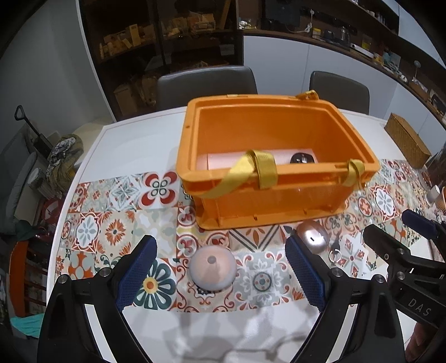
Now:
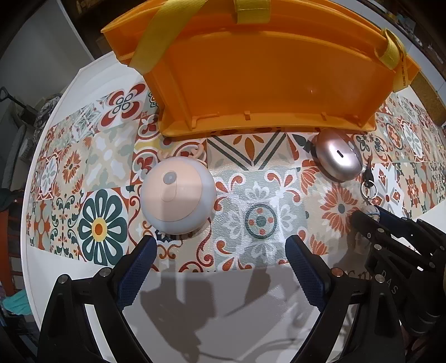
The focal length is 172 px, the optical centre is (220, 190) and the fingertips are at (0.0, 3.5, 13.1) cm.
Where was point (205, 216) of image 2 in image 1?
[231, 280]
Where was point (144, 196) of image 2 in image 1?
[192, 269]
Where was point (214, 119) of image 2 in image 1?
[235, 219]
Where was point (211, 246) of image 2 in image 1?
[233, 296]
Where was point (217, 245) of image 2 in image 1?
[236, 296]
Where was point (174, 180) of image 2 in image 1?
[214, 261]
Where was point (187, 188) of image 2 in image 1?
[222, 266]
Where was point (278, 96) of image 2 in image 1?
[275, 207]
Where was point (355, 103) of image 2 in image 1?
[328, 198]
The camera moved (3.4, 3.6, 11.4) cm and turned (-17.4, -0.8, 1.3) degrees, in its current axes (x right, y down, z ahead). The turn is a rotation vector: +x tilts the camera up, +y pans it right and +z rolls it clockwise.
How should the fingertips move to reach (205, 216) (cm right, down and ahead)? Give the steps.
Match in image 1: (231, 280)
Lens distortion: too large to triangulate
Depth ≈ 14.1 cm
Right of the camera = (x − centre x) × depth / focal length = (205 − 220) × 14.1 / 172 = -1.2 cm
Down from the camera = (y − centre y) × depth / focal length = (216 − 190) × 14.1 / 172 = 2.1 cm
From the fingertips = (right, down, depth) − fingertips = (-1.2, 2.1, 14.1) − (0.0, 3.5, 13.1) = (-1.2, -1.4, 1.0) cm
Is that point where the fingertips would close? maybe
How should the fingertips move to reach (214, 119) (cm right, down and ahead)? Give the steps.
Match in image 1: (235, 219)
Lens distortion: too large to triangulate
Depth ≈ 17.2 cm
Right of the camera ≈ -0.7 cm
Down from the camera ≈ -7.5 cm
From the fingertips = (right, down, depth) − fingertips = (-0.7, -7.5, 17.2) − (0.0, 3.5, 13.1) = (-0.7, -11.0, 4.1) cm
Is that point where the fingertips would close? no
